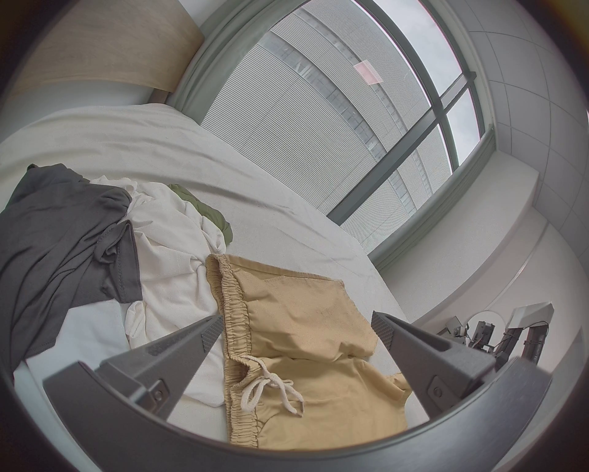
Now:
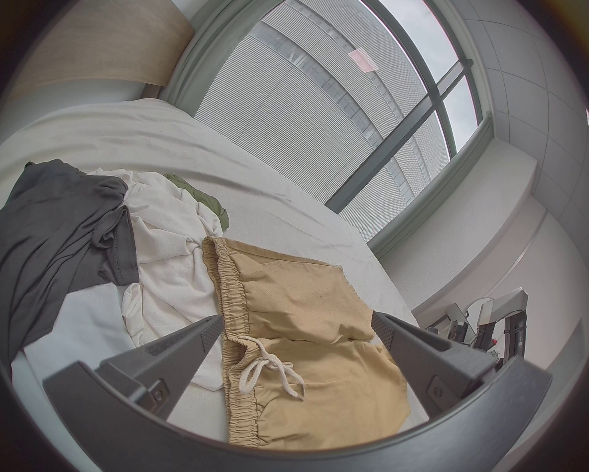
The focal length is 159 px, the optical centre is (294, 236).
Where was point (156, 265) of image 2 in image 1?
[159, 283]
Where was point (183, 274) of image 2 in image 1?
[187, 293]
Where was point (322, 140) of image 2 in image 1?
[326, 152]
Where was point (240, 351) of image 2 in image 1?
[242, 369]
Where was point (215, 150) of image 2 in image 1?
[220, 159]
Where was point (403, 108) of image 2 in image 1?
[406, 121]
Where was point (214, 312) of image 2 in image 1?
hidden
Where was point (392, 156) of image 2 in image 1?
[395, 169]
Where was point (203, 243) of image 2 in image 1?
[207, 261]
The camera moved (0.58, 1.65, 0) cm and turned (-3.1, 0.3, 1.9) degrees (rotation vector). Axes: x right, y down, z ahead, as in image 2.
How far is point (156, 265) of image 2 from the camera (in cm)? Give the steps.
Same point in image 1: (159, 283)
Lens distortion: too large to triangulate
Estimated depth ≈ 13.6 cm
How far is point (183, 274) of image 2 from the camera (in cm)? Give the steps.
Same point in image 1: (187, 293)
Lens distortion: too large to triangulate
Estimated depth ≈ 15.4 cm
